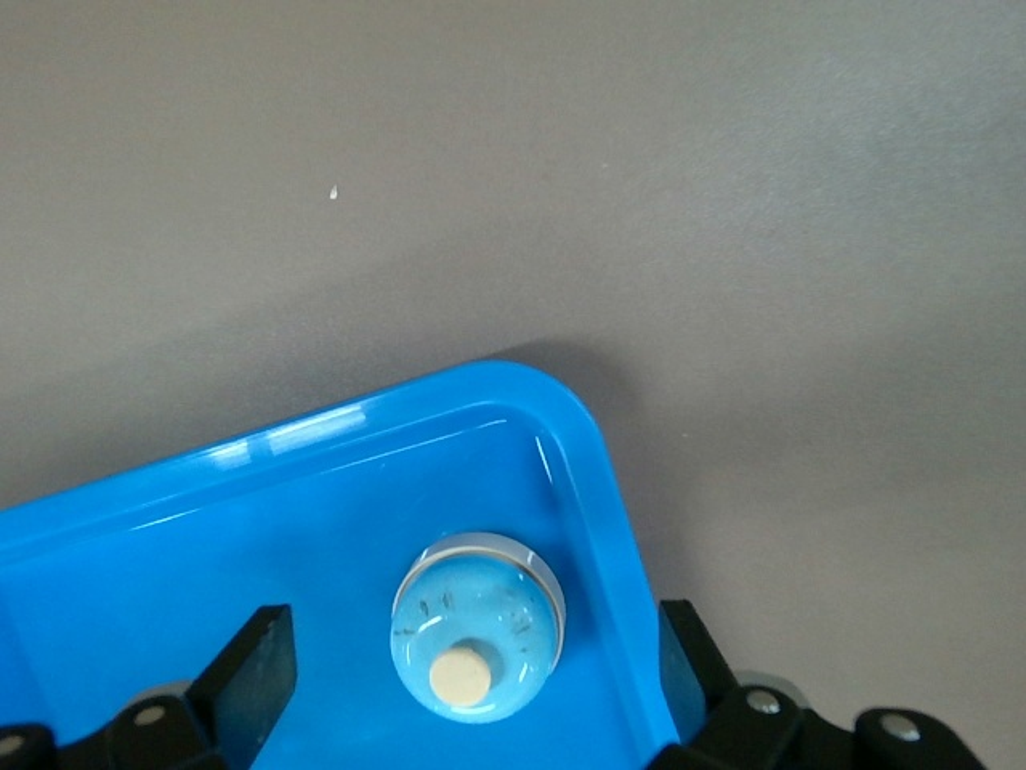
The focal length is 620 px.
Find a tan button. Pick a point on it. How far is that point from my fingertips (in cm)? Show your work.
Where the fingertips would meet: pixel (476, 613), depth ≈ 16.4 cm
Tan button: pixel (460, 674), depth ≈ 19.8 cm
Forward = object depth - fingertip depth = 19.8 - 16.4 = 3.4 cm
Right of the fingertips ≈ -0.7 cm
Down from the fingertips ≈ 3.2 cm
Distance = sqrt(forward^2 + right^2 + down^2) = sqrt(3.4^2 + (-0.7)^2 + 3.2^2) = 4.7 cm
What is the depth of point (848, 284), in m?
0.21
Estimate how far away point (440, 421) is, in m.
0.20
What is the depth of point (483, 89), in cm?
21.3
